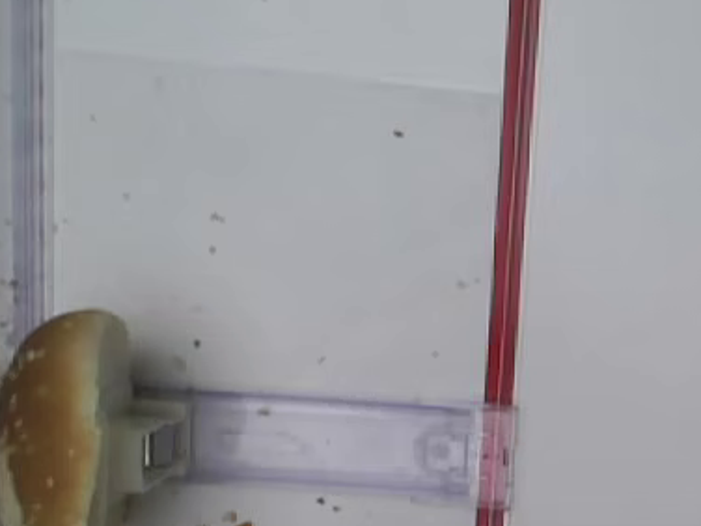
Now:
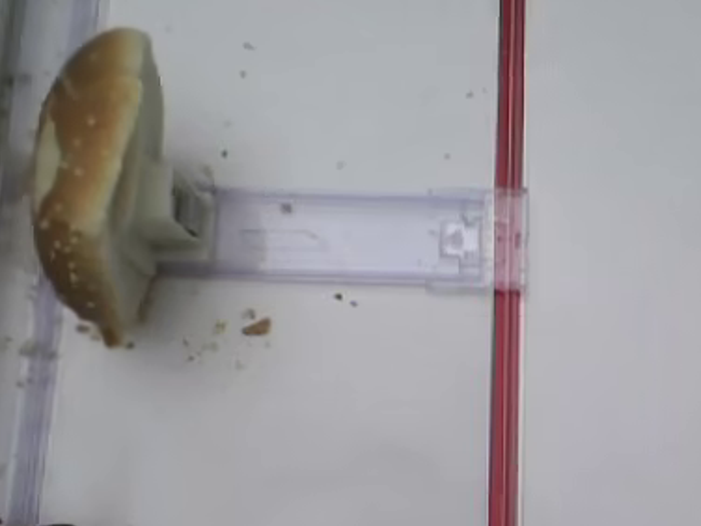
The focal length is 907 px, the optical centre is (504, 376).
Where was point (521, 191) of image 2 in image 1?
[510, 407]
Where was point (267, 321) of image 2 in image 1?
[249, 525]
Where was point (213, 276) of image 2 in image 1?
[192, 481]
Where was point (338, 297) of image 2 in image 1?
[320, 502]
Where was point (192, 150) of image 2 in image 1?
[162, 341]
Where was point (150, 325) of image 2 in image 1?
[132, 525]
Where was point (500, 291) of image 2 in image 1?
[484, 510]
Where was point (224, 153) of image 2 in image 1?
[196, 343]
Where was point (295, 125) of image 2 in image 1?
[273, 315]
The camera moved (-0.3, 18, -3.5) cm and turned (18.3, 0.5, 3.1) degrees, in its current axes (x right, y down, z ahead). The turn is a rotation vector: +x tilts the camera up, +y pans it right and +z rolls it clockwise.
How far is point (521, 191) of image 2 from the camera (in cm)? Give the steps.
In image 1: (510, 407)
Lens distortion: small
With the camera's turn undone = (510, 407) rotated by (-18.3, -0.5, -3.1) degrees = (512, 710)
Shift in y = 710 - 191 = 519 px
Pixels from centre = 710 - 376 = 334 px
Depth = (focal length · move down - pixels from centre · move ahead) / shift = (907 · 18 - 334 · (-3.5)) / 519 = (16326 - (-1169)) / 519 = 17495 / 519 = 33.7 cm
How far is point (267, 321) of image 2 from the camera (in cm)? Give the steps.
In image 1: (249, 525)
Lens distortion: small
With the camera's turn undone = (249, 525) rotated by (-18.3, -0.5, -3.1) degrees = (228, 868)
Shift in y = 868 - 321 = 547 px
Pixels from centre = 868 - 376 = 492 px
Depth = (focal length · move down - pixels from centre · move ahead) / shift = (907 · 18 - 492 · (-3.5)) / 547 = (16326 - (-1722)) / 547 = 18048 / 547 = 33.0 cm
